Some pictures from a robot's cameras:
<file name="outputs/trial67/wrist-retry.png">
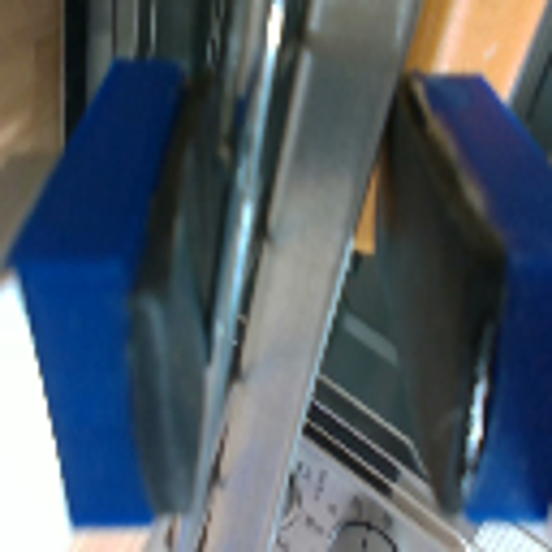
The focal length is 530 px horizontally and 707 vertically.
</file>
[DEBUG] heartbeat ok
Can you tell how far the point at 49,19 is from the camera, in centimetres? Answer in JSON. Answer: {"answer_cm": 21}
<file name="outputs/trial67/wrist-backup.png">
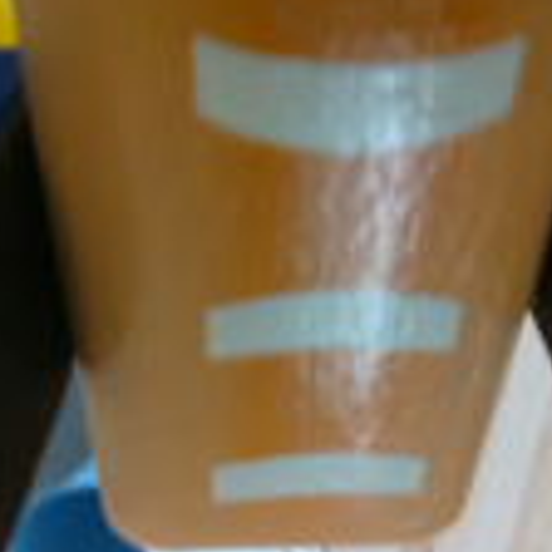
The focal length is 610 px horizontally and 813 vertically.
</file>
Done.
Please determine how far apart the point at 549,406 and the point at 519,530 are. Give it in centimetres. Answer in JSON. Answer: {"answer_cm": 11}
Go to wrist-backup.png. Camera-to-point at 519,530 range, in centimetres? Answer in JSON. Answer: {"answer_cm": 53}
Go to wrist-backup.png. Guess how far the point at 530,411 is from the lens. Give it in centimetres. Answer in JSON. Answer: {"answer_cm": 48}
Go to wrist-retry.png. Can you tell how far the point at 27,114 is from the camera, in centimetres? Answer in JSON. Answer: {"answer_cm": 22}
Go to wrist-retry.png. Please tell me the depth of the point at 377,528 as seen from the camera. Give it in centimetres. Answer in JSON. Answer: {"answer_cm": 26}
